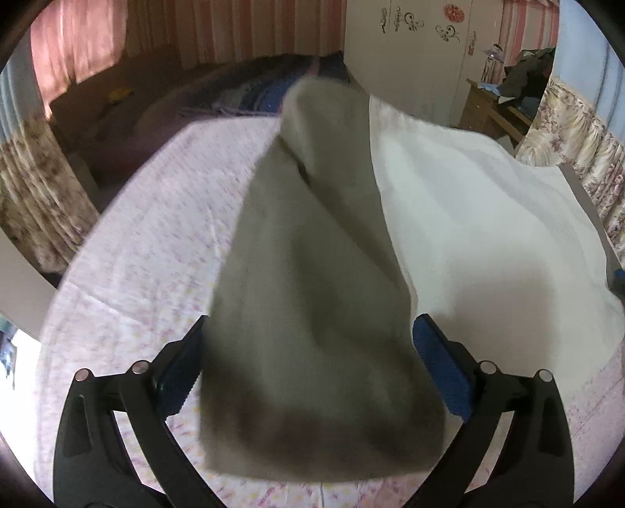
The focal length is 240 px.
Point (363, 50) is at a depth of 166.7 centimeters.
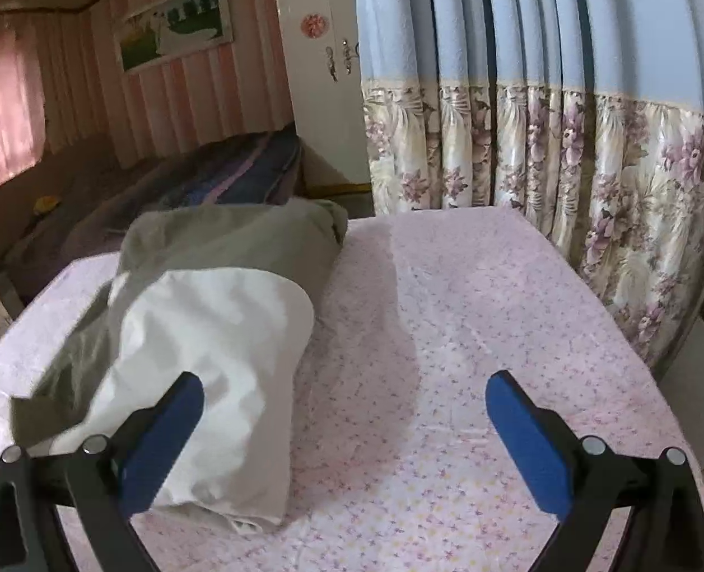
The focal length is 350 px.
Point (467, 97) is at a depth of 49.4 centimeters.
